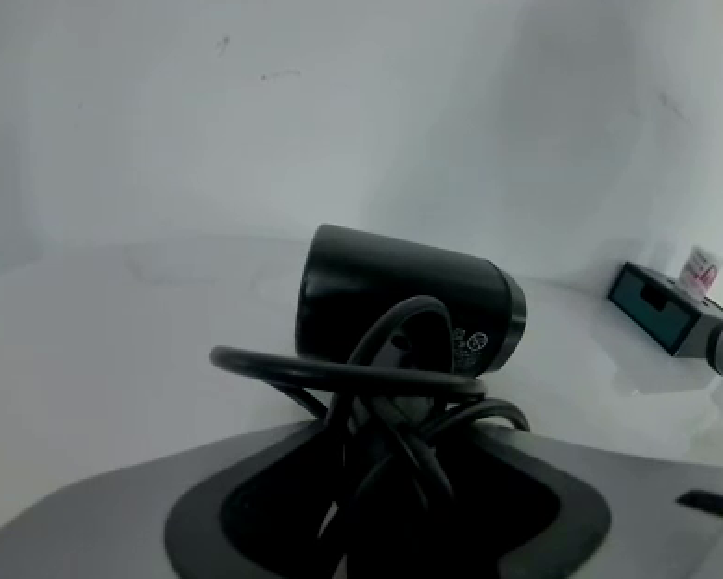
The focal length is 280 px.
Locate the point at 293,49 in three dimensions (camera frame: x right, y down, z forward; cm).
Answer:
(-7.6, -25.1, 23.8)

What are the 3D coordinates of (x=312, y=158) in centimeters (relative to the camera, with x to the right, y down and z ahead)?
(-5.7, -14.6, 29.7)

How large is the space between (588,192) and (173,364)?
0.475m

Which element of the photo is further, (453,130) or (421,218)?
(421,218)

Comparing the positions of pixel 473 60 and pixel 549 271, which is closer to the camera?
pixel 473 60

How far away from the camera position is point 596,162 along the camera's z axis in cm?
26.9

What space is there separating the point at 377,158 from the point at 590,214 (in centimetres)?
29.8

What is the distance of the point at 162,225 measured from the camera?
13.39 inches

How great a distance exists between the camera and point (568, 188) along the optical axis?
291 mm

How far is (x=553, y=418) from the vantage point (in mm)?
161

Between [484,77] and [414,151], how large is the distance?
115 millimetres

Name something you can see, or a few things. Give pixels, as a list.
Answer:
- barrel [408,301]

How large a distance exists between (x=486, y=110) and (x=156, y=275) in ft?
1.302

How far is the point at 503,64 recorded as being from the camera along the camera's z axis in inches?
9.07

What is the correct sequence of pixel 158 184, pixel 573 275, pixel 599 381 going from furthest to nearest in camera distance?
pixel 573 275, pixel 158 184, pixel 599 381

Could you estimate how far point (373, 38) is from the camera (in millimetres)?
230

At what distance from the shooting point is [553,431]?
0.151 metres

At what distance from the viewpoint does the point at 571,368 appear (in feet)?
0.683
